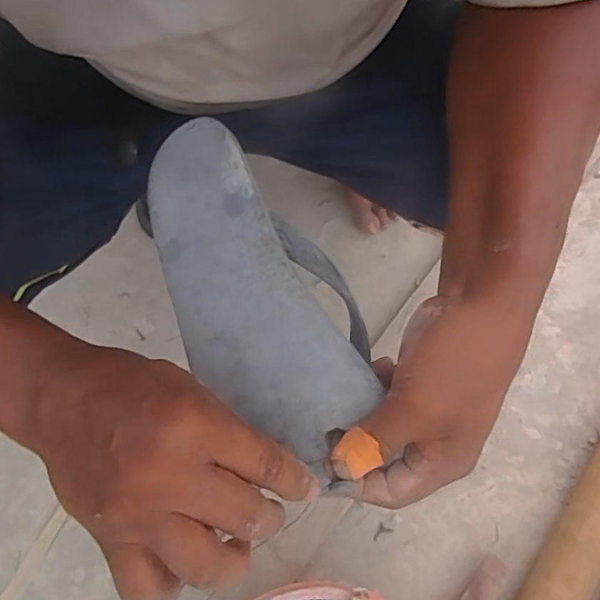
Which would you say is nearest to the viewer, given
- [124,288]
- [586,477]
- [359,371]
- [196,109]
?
[359,371]

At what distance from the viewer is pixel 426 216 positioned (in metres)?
0.412

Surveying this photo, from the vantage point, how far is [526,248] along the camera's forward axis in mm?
262

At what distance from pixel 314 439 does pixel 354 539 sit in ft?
1.512

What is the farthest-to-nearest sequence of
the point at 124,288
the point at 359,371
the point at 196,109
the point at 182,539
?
the point at 124,288
the point at 196,109
the point at 359,371
the point at 182,539

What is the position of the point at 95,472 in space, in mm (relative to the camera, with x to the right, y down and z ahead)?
(-91, 77, 229)

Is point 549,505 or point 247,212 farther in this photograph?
point 549,505

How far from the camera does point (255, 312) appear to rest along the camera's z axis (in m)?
0.289

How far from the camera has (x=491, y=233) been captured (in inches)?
10.77

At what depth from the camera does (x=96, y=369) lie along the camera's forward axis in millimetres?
250

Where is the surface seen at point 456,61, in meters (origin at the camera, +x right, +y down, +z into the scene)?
(0.100, -0.152, 0.322)

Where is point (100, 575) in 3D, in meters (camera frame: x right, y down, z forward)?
(-0.268, 0.370, 0.691)

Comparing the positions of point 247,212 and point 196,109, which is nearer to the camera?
point 247,212

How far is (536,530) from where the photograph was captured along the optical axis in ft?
2.241

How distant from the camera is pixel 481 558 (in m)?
0.666

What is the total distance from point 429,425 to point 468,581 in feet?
1.727

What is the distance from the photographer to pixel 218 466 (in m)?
0.232

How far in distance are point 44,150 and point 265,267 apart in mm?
259

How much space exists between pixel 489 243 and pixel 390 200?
165 mm

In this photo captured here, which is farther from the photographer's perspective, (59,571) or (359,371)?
(59,571)

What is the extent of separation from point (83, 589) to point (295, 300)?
24.88 inches

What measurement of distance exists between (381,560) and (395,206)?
1.603 feet

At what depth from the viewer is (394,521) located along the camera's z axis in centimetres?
69.0
